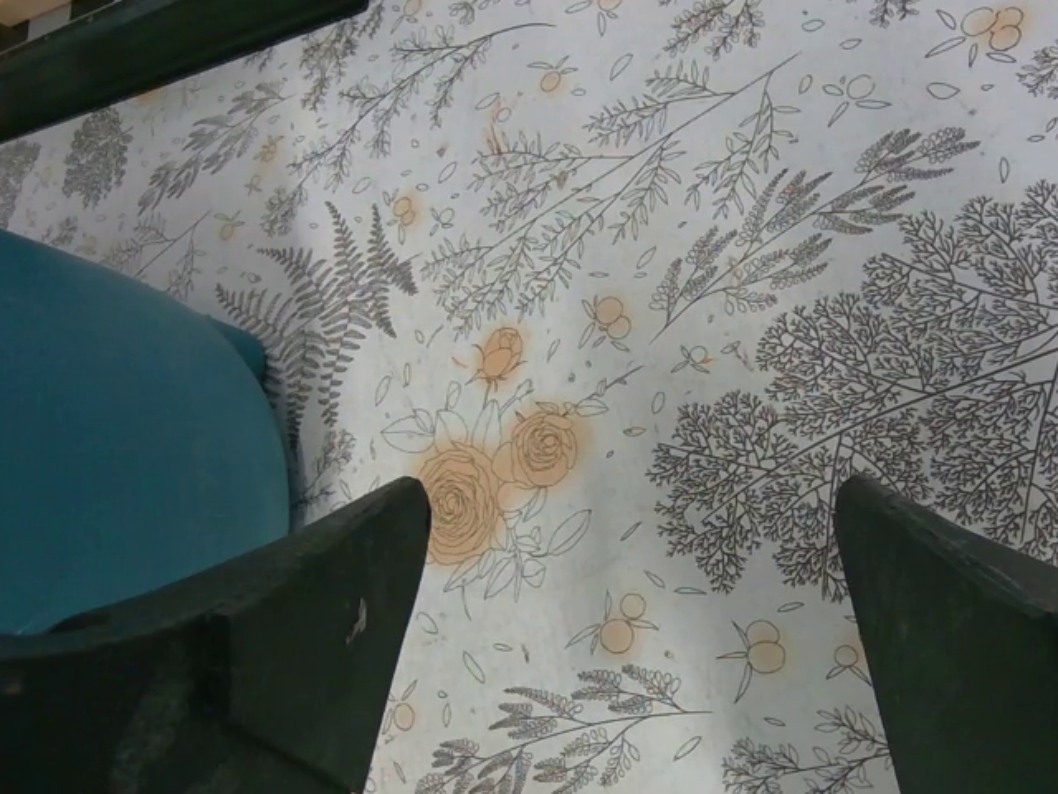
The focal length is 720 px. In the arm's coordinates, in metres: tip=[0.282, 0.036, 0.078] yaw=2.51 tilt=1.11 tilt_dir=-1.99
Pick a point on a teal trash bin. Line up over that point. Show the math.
Teal trash bin: pixel (109, 467)
Spot straight below the gripper: (735, 508)
Offset right in the picture ~ -0.156 m
Offset up in the picture ~ 0.012 m
Picture right, in the arm's axes = (cos(yaw), sin(yaw)) = (cos(2.51), sin(2.51)) = (-0.807, 0.590)
Picture up, in the arm's axes = (-sin(yaw), cos(yaw)) = (-0.590, -0.807)
Move = offset right * picture right + offset up * picture up = -0.156 * (-0.807, 0.590) + 0.012 * (-0.590, -0.807) = (0.119, -0.102) m
Goal = tip + move = (0.282, 0.036) + (0.119, -0.102) = (0.401, -0.066) m
Distance to move = sqrt(0.119**2 + (-0.102)**2) = 0.157 m
Lined up to begin with (within 0.02 m)? 0.157 >= 0.02, so no
